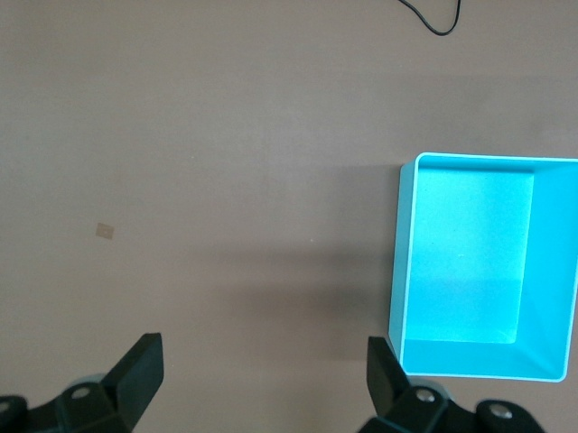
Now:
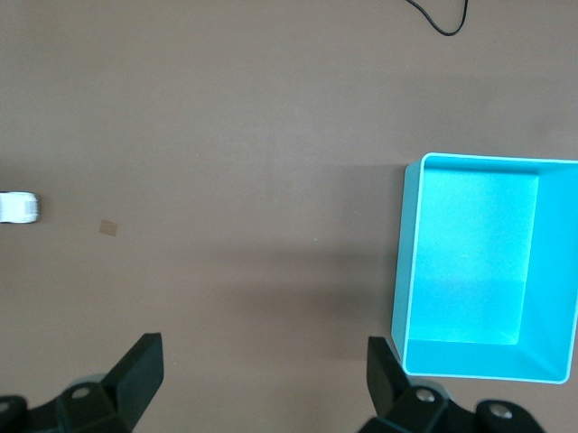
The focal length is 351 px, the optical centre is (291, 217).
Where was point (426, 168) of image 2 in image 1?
[421, 167]
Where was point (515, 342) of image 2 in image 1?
[512, 341]
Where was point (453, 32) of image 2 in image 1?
[447, 32]
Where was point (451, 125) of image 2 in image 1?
[445, 125]
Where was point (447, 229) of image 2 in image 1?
[443, 228]
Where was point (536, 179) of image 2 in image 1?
[532, 177]
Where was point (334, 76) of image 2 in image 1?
[328, 77]
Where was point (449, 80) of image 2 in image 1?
[443, 80]
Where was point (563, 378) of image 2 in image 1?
[560, 376]
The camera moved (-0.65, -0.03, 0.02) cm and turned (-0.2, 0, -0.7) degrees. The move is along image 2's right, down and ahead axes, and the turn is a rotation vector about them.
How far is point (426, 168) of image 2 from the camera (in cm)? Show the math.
Match in image 1: (421, 167)
Lens distortion: small
Without the rotation = (421, 167) rotated by (0.2, 0, 0.7) degrees = (422, 167)
Disparity in x = 422 - 426 = -4 px, too small to triangulate
Depth by eye ≈ 57.5 cm
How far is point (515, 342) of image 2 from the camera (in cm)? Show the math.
Match in image 1: (512, 341)
Lens distortion: small
Without the rotation = (512, 341) rotated by (0.2, 0, 0.7) degrees = (510, 342)
Disparity in x = 510 - 515 = -5 px, too small to triangulate
Depth by eye ≈ 59.9 cm
